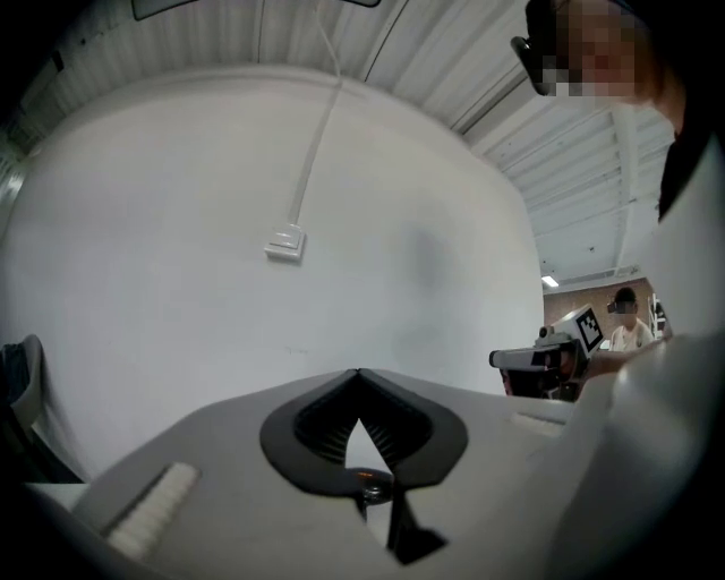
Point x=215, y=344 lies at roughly 32.7cm from the camera.
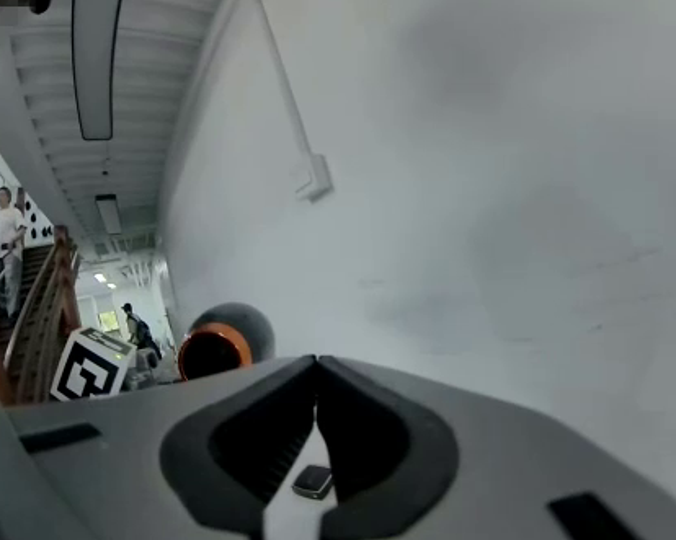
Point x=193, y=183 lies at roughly 127.6cm from the camera.
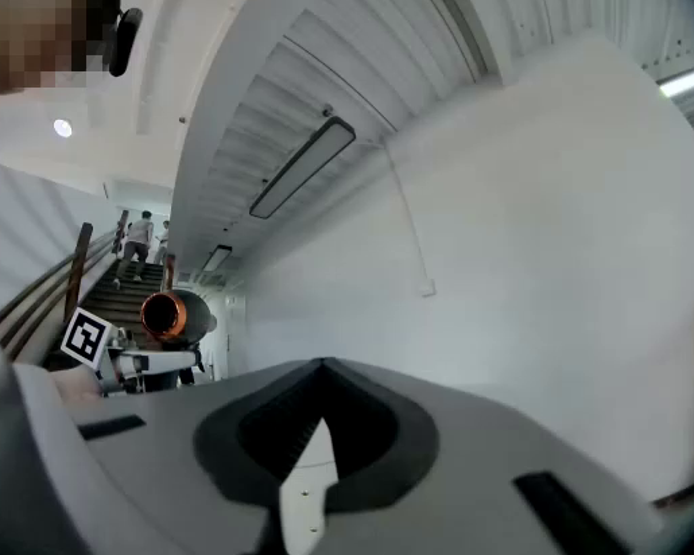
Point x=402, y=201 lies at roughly 135.0cm from the camera.
